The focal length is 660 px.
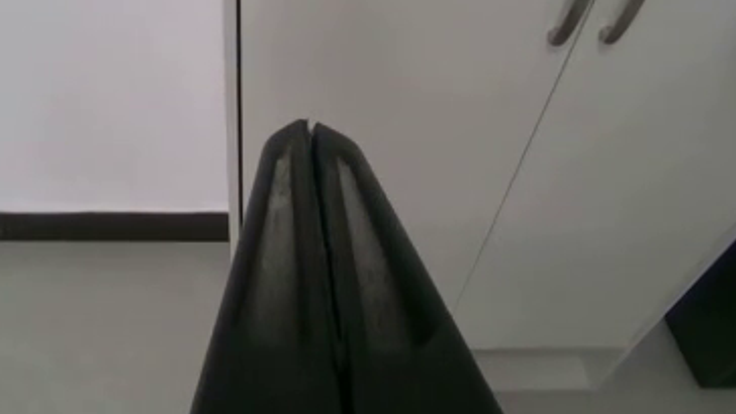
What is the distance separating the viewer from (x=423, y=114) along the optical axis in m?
0.616

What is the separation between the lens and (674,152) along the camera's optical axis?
2.352 ft

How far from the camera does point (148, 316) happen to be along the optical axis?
112.7cm

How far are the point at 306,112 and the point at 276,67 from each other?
0.058m

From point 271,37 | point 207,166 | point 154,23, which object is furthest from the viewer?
point 207,166

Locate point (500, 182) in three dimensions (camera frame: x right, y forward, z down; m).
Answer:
(0.133, 0.720, -0.026)

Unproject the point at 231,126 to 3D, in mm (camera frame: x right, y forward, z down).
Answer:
(-122, 575, -72)

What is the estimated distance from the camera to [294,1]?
49.1 cm

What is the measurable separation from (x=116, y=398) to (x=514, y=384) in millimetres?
655

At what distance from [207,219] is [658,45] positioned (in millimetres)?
806

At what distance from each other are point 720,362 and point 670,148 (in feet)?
1.976

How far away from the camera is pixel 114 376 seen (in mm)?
1056

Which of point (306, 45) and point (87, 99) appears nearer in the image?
point (306, 45)

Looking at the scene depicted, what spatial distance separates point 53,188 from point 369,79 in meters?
0.747

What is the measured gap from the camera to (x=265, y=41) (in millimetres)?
515

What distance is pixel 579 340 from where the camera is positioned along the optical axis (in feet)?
3.397

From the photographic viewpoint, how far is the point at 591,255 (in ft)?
2.800

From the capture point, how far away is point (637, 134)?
0.687 meters

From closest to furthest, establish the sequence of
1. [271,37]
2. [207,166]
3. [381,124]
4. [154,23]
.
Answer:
[271,37], [381,124], [154,23], [207,166]

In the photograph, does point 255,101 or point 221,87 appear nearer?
point 255,101

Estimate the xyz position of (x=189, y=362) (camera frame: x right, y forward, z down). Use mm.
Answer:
(-302, 1094, 262)

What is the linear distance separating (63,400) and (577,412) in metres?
0.838
